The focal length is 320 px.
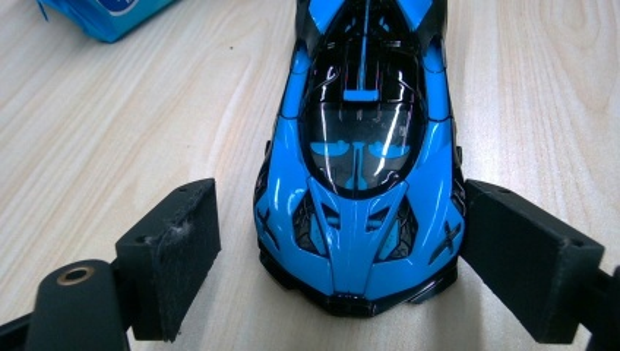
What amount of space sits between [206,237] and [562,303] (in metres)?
0.083

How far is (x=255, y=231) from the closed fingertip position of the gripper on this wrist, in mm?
36

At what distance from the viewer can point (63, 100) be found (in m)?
0.179

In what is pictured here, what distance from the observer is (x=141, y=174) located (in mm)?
146

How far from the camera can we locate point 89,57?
0.638 ft

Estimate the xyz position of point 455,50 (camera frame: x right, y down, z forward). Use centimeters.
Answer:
(7.1, -6.1, 15.4)

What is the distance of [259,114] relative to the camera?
0.153 meters

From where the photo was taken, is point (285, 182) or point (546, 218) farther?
point (285, 182)

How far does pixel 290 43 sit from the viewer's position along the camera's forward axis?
174 mm

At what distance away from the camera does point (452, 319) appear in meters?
0.101

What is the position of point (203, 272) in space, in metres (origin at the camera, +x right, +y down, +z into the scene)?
(-0.029, 0.027, 0.088)

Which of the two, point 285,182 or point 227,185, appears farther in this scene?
point 227,185

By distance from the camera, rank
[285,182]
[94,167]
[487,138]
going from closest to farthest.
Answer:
[285,182]
[487,138]
[94,167]

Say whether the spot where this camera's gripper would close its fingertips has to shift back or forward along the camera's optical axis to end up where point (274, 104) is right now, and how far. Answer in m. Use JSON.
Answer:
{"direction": "forward", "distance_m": 0.041}

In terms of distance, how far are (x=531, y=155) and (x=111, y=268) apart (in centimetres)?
14.2

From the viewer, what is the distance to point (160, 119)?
6.34 inches

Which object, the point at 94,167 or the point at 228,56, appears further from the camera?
the point at 228,56

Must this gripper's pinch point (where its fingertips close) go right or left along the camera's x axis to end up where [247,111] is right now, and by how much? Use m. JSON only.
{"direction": "left", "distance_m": 0.040}

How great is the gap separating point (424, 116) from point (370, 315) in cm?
5.6

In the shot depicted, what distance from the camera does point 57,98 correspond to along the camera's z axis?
180 millimetres

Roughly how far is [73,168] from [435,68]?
0.166m

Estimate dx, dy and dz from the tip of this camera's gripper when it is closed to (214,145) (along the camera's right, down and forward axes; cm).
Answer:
(-5.4, -2.2, 3.5)

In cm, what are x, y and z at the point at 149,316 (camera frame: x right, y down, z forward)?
(-3.4, 3.0, 6.6)

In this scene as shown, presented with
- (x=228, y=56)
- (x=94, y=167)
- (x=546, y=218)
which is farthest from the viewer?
(x=228, y=56)

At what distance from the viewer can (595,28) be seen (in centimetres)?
14.9

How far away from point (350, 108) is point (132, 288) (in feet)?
0.223
